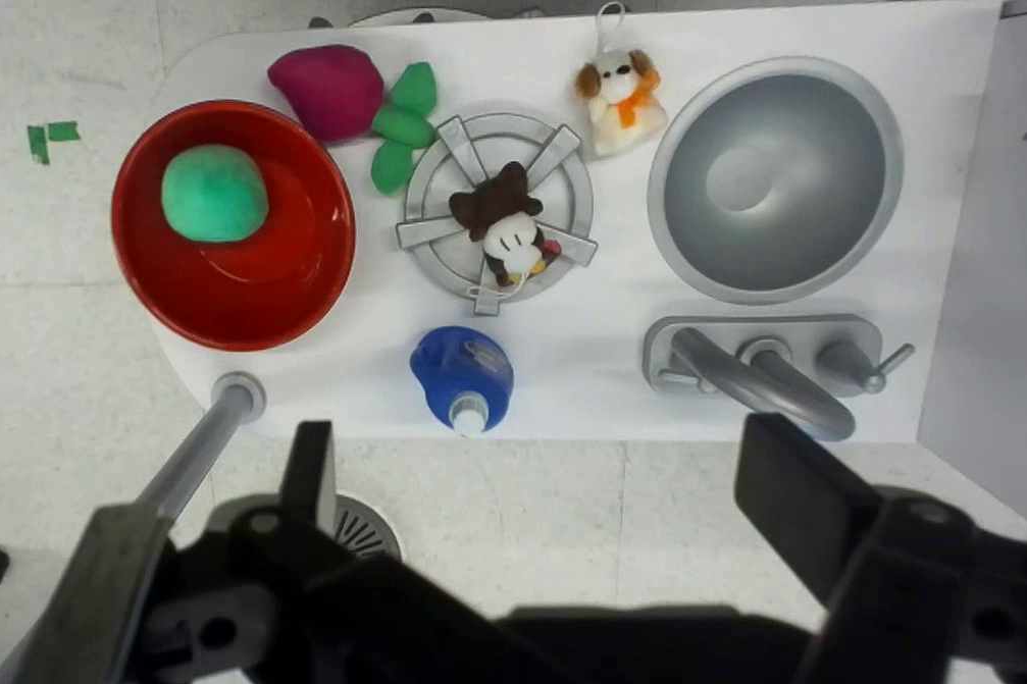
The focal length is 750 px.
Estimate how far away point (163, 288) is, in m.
0.517
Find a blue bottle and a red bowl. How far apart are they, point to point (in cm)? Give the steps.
Blue bottle: pixel (462, 369), depth ≈ 49.9 cm
Red bowl: pixel (303, 275), depth ≈ 54.2 cm
Offset in the image plane ≈ 13.1 cm
Depth offset = 54.2 − 49.9 = 4.3 cm
Total distance = √(offset in the image plane² + depth offset²) = √(13.1² + 4.3²) = 13.8 cm
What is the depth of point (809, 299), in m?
0.531
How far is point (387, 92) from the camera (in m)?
0.521
